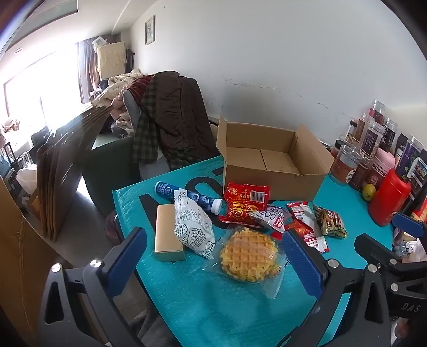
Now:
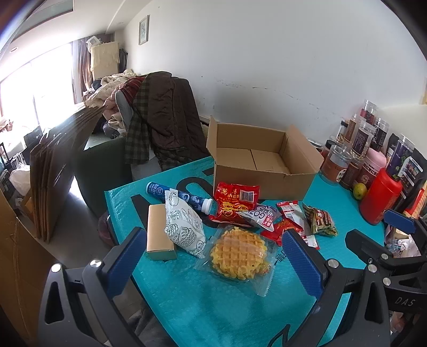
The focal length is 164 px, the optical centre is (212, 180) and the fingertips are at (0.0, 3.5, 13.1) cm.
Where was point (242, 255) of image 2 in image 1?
[252, 257]
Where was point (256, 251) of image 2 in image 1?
[267, 252]
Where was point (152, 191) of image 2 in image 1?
[160, 191]
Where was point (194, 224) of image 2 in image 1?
[203, 225]
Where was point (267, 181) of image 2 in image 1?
[278, 181]
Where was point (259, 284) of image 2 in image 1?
[269, 287]
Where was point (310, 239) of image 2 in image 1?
[320, 241]
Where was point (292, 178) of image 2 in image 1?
[302, 179]
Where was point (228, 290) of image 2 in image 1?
[237, 292]
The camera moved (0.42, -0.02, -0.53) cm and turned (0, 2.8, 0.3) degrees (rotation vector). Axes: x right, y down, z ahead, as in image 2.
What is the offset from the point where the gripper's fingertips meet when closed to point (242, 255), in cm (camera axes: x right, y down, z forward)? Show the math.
Same point in image 1: (252, 257)
Lens distortion: too large to triangulate
Estimated depth ≈ 22.9 cm
Right of the camera ≈ 4.5 cm
Down from the camera ≈ 11.5 cm
From the fingertips = (right, down, depth) − fingertips = (4.5, 11.5, 22.9) − (0.0, 3.5, 13.1) = (4.5, 8.0, 9.8) cm
Between the fingers? no
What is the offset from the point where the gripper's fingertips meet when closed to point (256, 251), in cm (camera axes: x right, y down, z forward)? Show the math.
Same point in image 1: (267, 252)
Lens distortion: too large to triangulate
Estimated depth ≈ 23.1 cm
Right of the camera ≈ 6.8 cm
Down from the camera ≈ 10.9 cm
From the fingertips = (right, down, depth) − fingertips = (6.8, 10.9, 23.1) − (0.0, 3.5, 13.1) = (6.8, 7.4, 10.0) cm
Between the fingers? no
